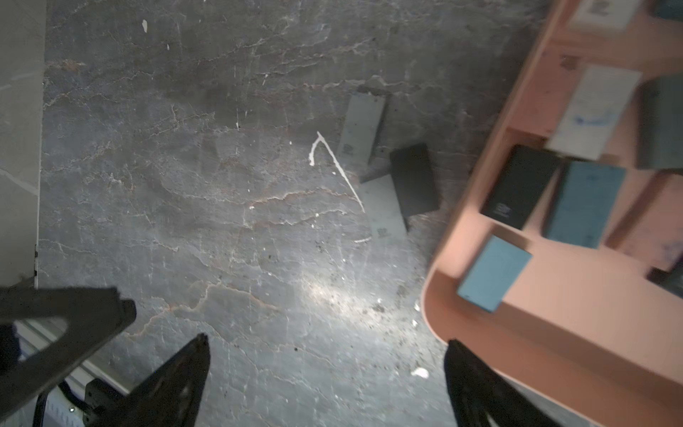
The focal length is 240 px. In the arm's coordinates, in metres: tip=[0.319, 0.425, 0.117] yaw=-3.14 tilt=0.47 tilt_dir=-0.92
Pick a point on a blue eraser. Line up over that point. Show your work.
Blue eraser: at (501, 261)
Spot straight below the gripper: (368, 268)
Error right in the picture ≈ 0.089 m
Error up in the picture ≈ 0.017 m
Picture right, in the arm's axes = (cos(yaw), sin(yaw)) = (cos(-3.14), sin(-3.14)) = (-1.000, -0.002)
Picture up, in the arm's axes = (-sin(yaw), cos(yaw)) = (0.002, -1.000)
Move = error right · picture right + error up · picture up = 0.089 · (-1.000, -0.002) + 0.017 · (0.002, -1.000) = (-0.089, -0.017) m
Goal = tip + move = (0.319, 0.425) + (-0.089, -0.017) = (0.230, 0.408) m
Distance to move = √((-0.089)² + (-0.017)²) = 0.091 m
Lined up to begin with (within 0.02 m)? 0.091 ≥ 0.02, so no
